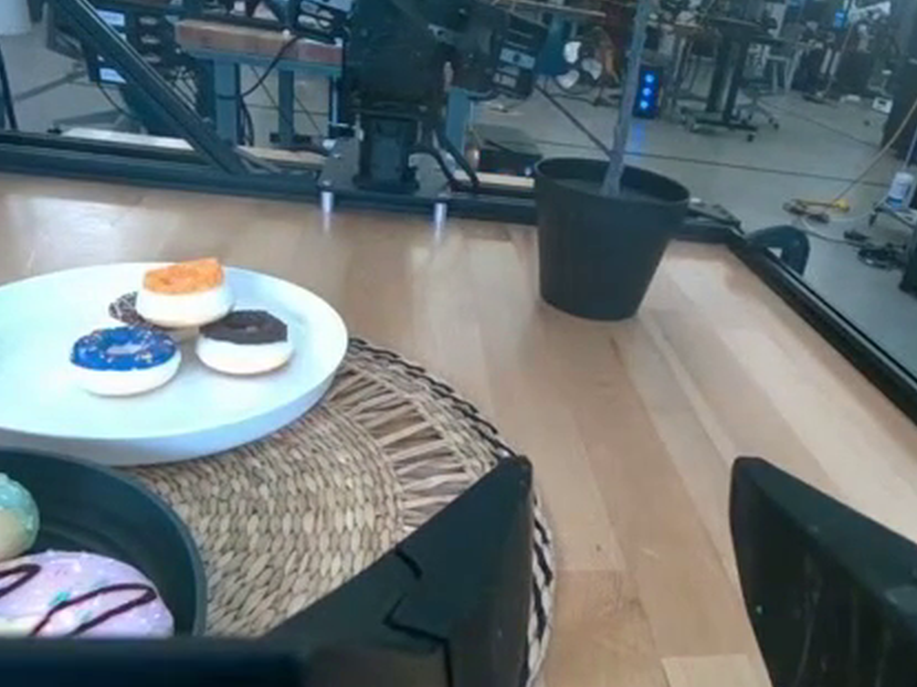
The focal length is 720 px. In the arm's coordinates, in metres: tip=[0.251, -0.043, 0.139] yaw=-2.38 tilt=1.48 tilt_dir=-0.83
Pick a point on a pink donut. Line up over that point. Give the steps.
Pink donut: pixel (58, 593)
Going straight down, the gripper lands: below the picture
Offset right in the picture: about -0.139 m
Offset up in the picture: about 0.070 m
Picture right, in the arm's axes = (cos(yaw), sin(yaw)) = (cos(-2.38), sin(-2.38)) = (-0.724, -0.690)
Picture up, in the arm's axes = (-sin(yaw), cos(yaw)) = (0.690, -0.724)
Move = offset right * picture right + offset up * picture up = -0.139 * (-0.724, -0.690) + 0.070 * (0.690, -0.724) = (0.149, 0.045) m
Target = tip + move = (0.251, -0.043) + (0.149, 0.045) = (0.400, 0.002) m
Length of the move = sqrt(0.149^2 + 0.045^2) = 0.156 m
Lined up before moving (within 0.02 m)? 0.156 >= 0.02, so no
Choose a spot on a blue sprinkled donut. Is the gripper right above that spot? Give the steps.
Blue sprinkled donut: pixel (127, 347)
Going straight down, the gripper lands: below the picture
Offset right in the picture: about -0.207 m
Offset up in the picture: about 0.239 m
Picture right, in the arm's axes = (cos(yaw), sin(yaw)) = (cos(-2.38), sin(-2.38)) = (-0.724, -0.690)
Picture up, in the arm's axes = (-sin(yaw), cos(yaw)) = (0.690, -0.724)
Move = offset right * picture right + offset up * picture up = -0.207 * (-0.724, -0.690) + 0.239 * (0.690, -0.724) = (0.315, -0.030) m
Target = tip + move = (0.251, -0.043) + (0.315, -0.030) = (0.566, -0.073) m
Length of the move = sqrt(0.315^2 + (-0.030)^2) = 0.316 m
Lined up (within 0.02 m)? 0.316 >= 0.02, so no
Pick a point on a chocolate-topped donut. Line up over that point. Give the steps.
Chocolate-topped donut: pixel (250, 325)
Going straight down, the gripper lands: below the picture
Offset right in the picture: about -0.162 m
Offset up in the picture: about 0.281 m
Picture right, in the arm's axes = (cos(yaw), sin(yaw)) = (cos(-2.38), sin(-2.38)) = (-0.724, -0.690)
Picture up, in the arm's axes = (-sin(yaw), cos(yaw)) = (0.690, -0.724)
Move = offset right * picture right + offset up * picture up = -0.162 * (-0.724, -0.690) + 0.281 * (0.690, -0.724) = (0.311, -0.092) m
Target = tip + move = (0.251, -0.043) + (0.311, -0.092) = (0.562, -0.135) m
Length of the move = sqrt(0.311^2 + (-0.092)^2) = 0.324 m
Lined up before moving (within 0.02 m)? 0.324 >= 0.02, so no
